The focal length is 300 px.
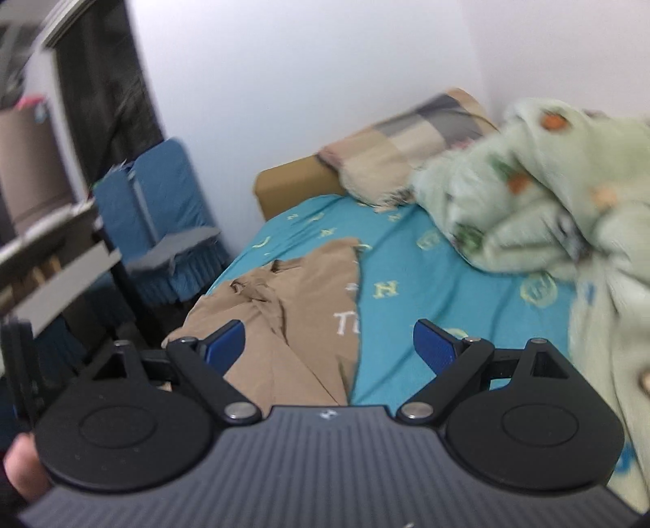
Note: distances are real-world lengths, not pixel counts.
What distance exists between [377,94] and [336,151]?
349 millimetres

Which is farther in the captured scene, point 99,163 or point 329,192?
point 99,163

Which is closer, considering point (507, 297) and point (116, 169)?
point (507, 297)

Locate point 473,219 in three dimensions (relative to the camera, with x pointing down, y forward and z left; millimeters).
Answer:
(-55, 478, -247)

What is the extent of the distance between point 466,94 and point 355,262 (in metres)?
0.907

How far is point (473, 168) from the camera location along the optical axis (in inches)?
18.75

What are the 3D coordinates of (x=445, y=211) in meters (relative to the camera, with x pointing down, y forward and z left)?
(-0.079, 0.570, -0.230)

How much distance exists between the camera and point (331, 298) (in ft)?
1.706

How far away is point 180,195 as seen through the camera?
4.478 ft

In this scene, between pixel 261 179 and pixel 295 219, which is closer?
pixel 295 219

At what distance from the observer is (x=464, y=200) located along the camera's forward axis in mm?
490

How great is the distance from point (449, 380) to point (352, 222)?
0.818m

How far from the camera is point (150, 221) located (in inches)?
57.97

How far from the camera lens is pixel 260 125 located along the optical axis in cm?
123.8

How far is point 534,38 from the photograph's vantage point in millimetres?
570

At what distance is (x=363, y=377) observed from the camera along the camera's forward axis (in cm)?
36.1

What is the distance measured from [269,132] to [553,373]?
53.23 inches

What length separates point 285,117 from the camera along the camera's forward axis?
3.988 feet

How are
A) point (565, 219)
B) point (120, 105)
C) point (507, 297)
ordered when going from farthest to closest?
point (120, 105)
point (507, 297)
point (565, 219)

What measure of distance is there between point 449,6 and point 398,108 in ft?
1.866

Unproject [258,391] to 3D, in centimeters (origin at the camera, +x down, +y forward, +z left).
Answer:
(19.4, 37.9, 9.9)

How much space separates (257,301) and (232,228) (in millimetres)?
985

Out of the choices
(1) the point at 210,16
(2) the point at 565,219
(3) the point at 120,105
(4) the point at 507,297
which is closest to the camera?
(2) the point at 565,219
